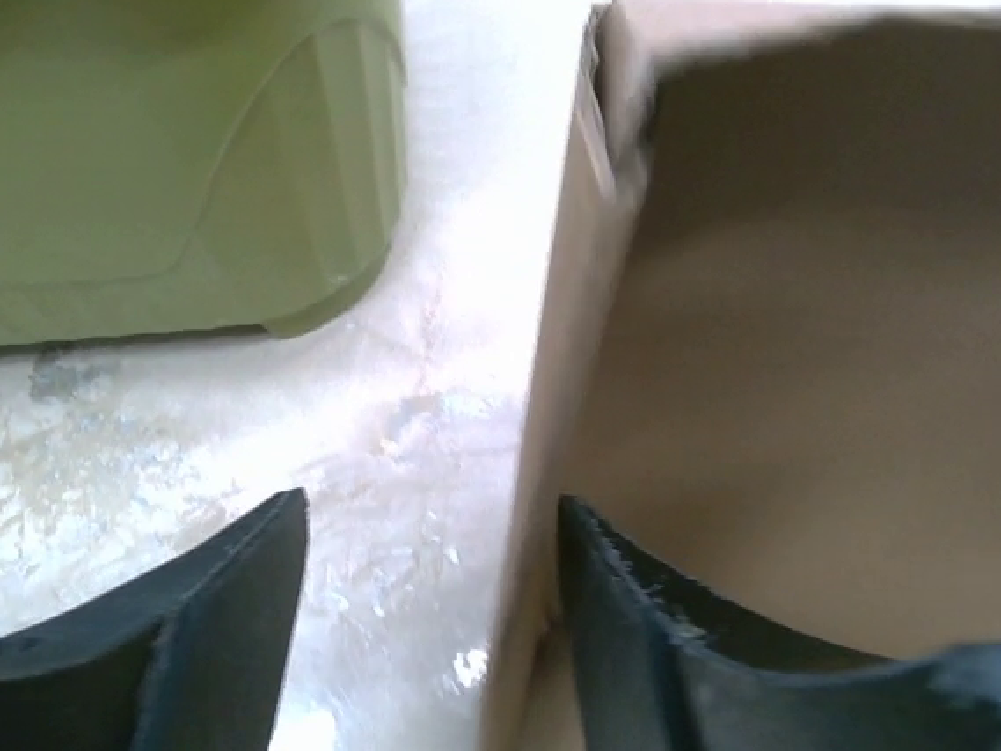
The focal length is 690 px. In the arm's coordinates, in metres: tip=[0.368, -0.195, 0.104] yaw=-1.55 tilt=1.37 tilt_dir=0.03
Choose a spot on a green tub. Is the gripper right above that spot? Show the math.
Green tub: at (138, 150)
Where the gripper would land: (452, 609)
Gap right in the picture ≈ -0.073 m
Gap up in the picture ≈ 0.086 m
Picture right, in the arm's axes = (cos(yaw), sin(yaw)) = (cos(-1.55), sin(-1.55)) = (0.021, -1.000)
Picture up, in the arm's axes = (-sin(yaw), cos(yaw)) = (1.000, 0.021)
Move = gap right · picture right + gap up · picture up = -0.073 · (0.021, -1.000) + 0.086 · (1.000, 0.021) = (0.084, 0.075) m
Goal = tip + move = (0.368, -0.195) + (0.084, 0.075) = (0.452, -0.120) m
Distance to move = √(0.084² + 0.075²) = 0.113 m
Lined up (within 0.02 m)? 0.113 ≥ 0.02, so no
